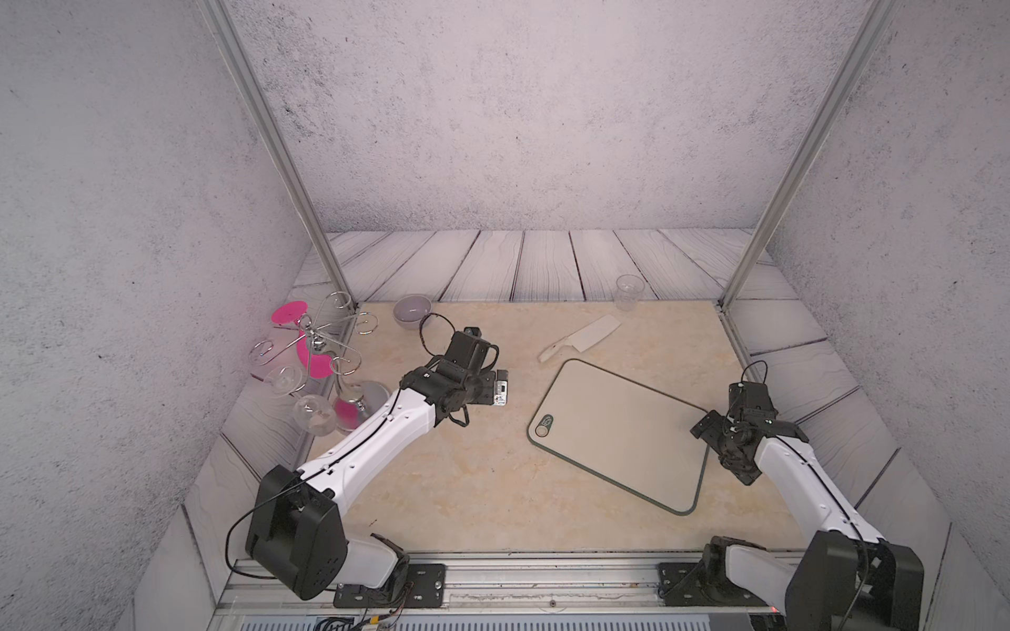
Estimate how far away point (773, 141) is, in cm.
90.5
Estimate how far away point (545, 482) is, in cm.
87.9
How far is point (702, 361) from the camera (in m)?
1.10
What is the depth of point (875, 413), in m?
0.76
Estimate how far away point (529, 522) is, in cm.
82.6
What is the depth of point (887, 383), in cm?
73.2
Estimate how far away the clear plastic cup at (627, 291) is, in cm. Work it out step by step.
Actual span ≈ 11.4 cm
Edges: (620, 309), (634, 273)
Apparent span = √((634 - 620)² + (309 - 273)²) = 39 px
Focal length ≈ 400 px
Distance = focal length · actual span / apparent span = 400 · 11.4 / 39 = 116.9 cm
